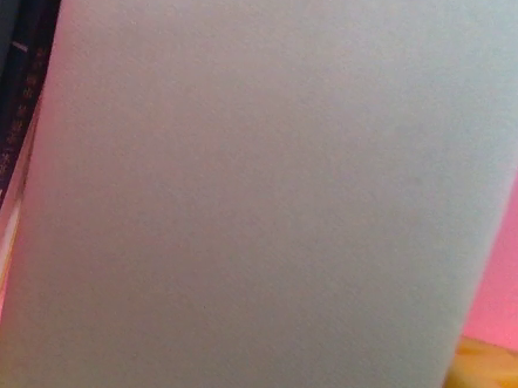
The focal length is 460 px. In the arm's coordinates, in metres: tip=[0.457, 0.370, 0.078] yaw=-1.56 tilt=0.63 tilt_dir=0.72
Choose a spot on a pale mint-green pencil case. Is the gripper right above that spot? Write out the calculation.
Pale mint-green pencil case: pixel (272, 158)
Going straight down, the gripper lands at: (204, 349)
Offset right in the image ≈ 0.022 m
Offset up in the image ≈ 0.037 m
Image right, in the arm's axes = (cos(yaw), sin(yaw)) = (cos(-1.56), sin(-1.56)) = (0.011, -1.000)
Image up, in the arm's axes = (-sin(yaw), cos(yaw)) = (1.000, 0.011)
Move = offset right * image right + offset up * image up = 0.022 * (0.011, -1.000) + 0.037 * (1.000, 0.011) = (0.037, -0.022) m
New position = tip + move = (0.457, 0.370) + (0.037, -0.022) = (0.494, 0.348) m
Distance to move = sqrt(0.037^2 + (-0.022)^2) = 0.043 m
Lined up (within 0.02 m)? 0.043 >= 0.02, so no
